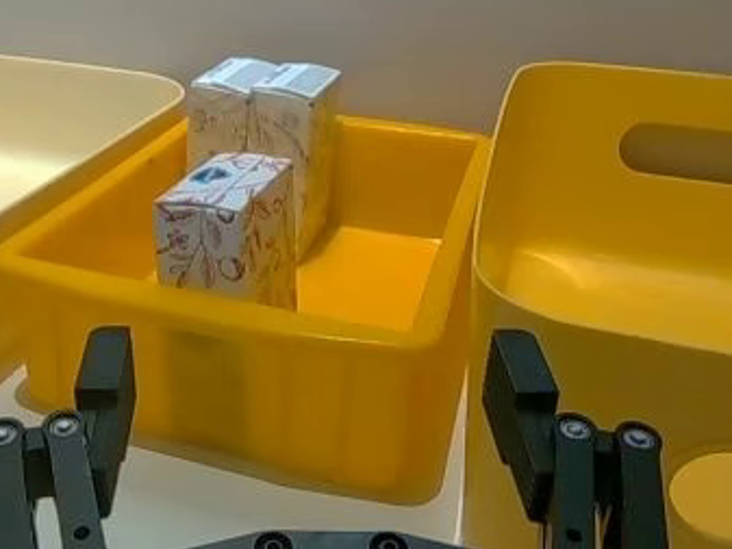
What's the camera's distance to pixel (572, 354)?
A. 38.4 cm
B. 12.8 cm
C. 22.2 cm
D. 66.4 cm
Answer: C
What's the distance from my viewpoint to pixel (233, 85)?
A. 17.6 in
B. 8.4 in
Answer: A
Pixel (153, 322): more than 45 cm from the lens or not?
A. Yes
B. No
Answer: B
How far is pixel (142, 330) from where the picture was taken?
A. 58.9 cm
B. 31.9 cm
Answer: B
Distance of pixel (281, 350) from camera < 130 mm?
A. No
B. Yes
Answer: A
